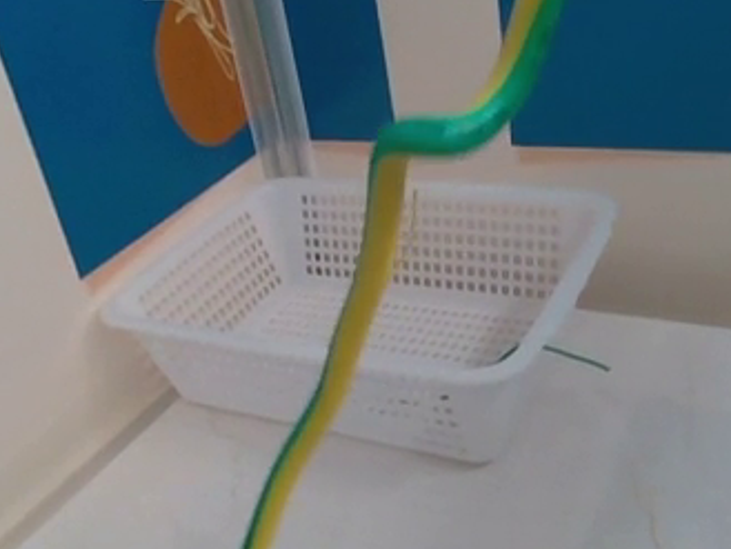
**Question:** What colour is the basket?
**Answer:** The basket is white.

**Question:** Camera-wise, pixel column 387, row 416 or pixel column 623, row 101, which is closer?
**Answer:** Pixel column 387, row 416.

**Question:** I need to know if pixel column 361, row 190 is closer than 100 centimetres to the camera.
**Answer:** Yep.

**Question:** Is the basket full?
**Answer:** No, it looks mostly empty.

**Question:** Compute the depth of pixel column 29, row 461 in camera coordinates. In centimeters, please.
**Answer:** 64.4 centimetres.

**Question:** between the basket near column 452, row 325 and pixel column 558, row 441 which is further from camera
**Answer:** The basket near column 452, row 325.

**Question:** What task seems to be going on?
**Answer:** A long, flexible strip seems to be being moved over or into a container.

